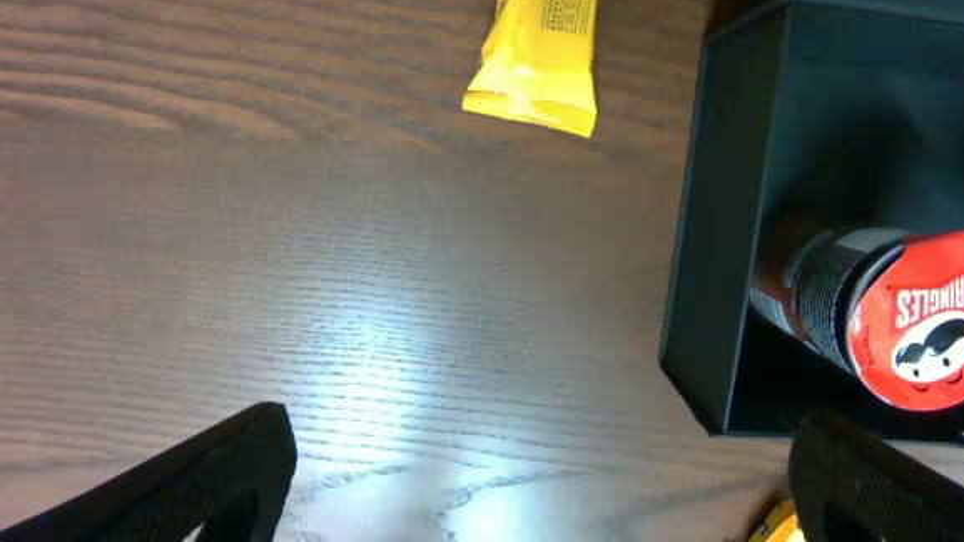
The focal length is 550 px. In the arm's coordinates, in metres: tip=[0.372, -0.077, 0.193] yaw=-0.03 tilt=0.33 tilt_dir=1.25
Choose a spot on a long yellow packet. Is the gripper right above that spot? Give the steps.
Long yellow packet: pixel (543, 24)
Where the gripper would land: (501, 252)
Offset right in the image ≈ 0.019 m
Offset up in the image ≈ 0.111 m
Image right, in the arm's axes = (cos(yaw), sin(yaw)) = (cos(-0.03), sin(-0.03)) = (1.000, -0.030)
Image up, in the arm's axes = (-sin(yaw), cos(yaw)) = (0.030, 1.000)
Move = offset right × image right + offset up × image up = 0.019 × (1.000, -0.030) + 0.111 × (0.030, 1.000) = (0.022, 0.110) m
Target = tip + move = (0.372, -0.077) + (0.022, 0.110) = (0.394, 0.033) m
Distance to move = √(0.022² + 0.110²) = 0.112 m
Lined up (within 0.02 m)? 0.112 ≥ 0.02, so no
